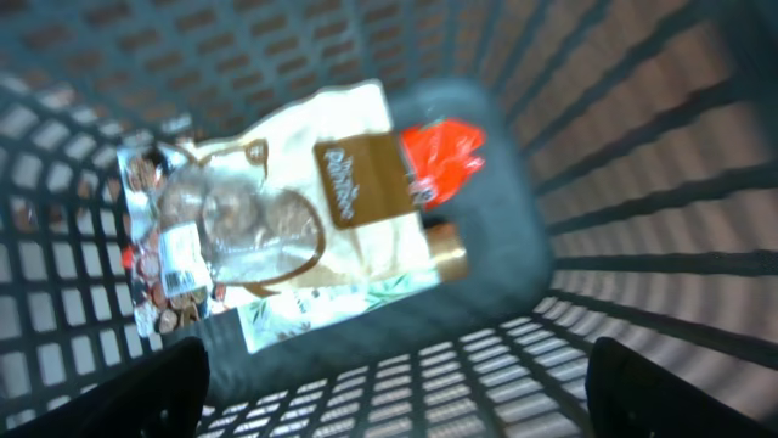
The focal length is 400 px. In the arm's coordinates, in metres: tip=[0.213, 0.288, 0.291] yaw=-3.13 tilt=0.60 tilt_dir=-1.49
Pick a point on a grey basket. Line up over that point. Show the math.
Grey basket: pixel (616, 90)
Going straight down, the gripper lands at: (403, 298)
Error right in the image ≈ 0.117 m
Error up in the image ≈ 0.120 m
Image right, in the arm's axes = (cos(yaw), sin(yaw)) = (cos(-3.13), sin(-3.13)) = (-1.000, -0.012)
Image up, in the arm's axes = (-sin(yaw), cos(yaw)) = (0.012, -1.000)
Move = error right * image right + error up * image up = 0.117 * (-1.000, -0.012) + 0.120 * (0.012, -1.000) = (-0.116, -0.121) m
New position = tip + move = (0.213, 0.288) + (-0.116, -0.121) = (0.097, 0.167) m
Length of the move = sqrt((-0.116)^2 + (-0.121)^2) = 0.168 m
Lined up before moving (within 0.02 m)? 0.168 >= 0.02, so no
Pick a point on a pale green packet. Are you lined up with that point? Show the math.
Pale green packet: pixel (296, 312)
Going straight down, the gripper lands at: (403, 298)
Error right in the image ≈ -0.093 m
Error up in the image ≈ -0.012 m
Image right, in the arm's axes = (cos(yaw), sin(yaw)) = (cos(-3.13), sin(-3.13)) = (-1.000, -0.012)
Image up, in the arm's axes = (-sin(yaw), cos(yaw)) = (0.012, -1.000)
Move = error right * image right + error up * image up = -0.093 * (-1.000, -0.012) + (-0.012) * (0.012, -1.000) = (0.093, 0.013) m
New position = tip + move = (0.213, 0.288) + (0.093, 0.013) = (0.306, 0.301) m
Length of the move = sqrt(0.093^2 + 0.013^2) = 0.094 m
Lined up (within 0.02 m)? 0.094 >= 0.02, so no
